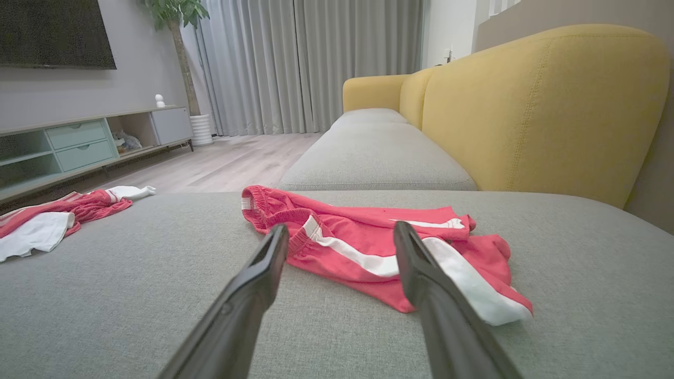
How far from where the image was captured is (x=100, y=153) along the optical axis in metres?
1.959

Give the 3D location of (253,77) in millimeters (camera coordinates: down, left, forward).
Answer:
(-1891, 1187, 3656)

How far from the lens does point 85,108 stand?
212.3 centimetres

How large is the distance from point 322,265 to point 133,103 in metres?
3.315

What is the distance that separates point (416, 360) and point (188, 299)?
22.4cm

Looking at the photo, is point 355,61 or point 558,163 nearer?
point 558,163

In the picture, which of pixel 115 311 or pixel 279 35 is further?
pixel 279 35

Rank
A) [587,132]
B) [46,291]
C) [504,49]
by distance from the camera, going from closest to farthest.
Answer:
1. [46,291]
2. [587,132]
3. [504,49]

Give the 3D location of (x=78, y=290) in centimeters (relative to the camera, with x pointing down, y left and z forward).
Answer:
(9.1, 29.5, 28.4)

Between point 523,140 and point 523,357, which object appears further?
point 523,140

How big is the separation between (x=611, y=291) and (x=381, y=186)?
0.486 m

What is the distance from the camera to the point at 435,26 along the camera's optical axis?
2.511m

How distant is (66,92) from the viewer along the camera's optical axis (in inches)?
77.88

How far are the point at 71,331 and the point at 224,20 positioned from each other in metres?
4.319

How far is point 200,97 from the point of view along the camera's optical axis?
11.618 ft

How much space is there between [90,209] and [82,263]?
0.653 ft

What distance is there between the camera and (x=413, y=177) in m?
0.683

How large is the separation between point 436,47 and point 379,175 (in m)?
2.508

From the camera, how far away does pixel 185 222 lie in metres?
0.413

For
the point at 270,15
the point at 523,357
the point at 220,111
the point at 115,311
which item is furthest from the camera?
the point at 220,111

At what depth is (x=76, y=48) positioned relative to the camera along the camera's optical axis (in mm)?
1948

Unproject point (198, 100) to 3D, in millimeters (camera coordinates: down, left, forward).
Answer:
(-1512, 1890, 3509)

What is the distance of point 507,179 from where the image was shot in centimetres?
61.6
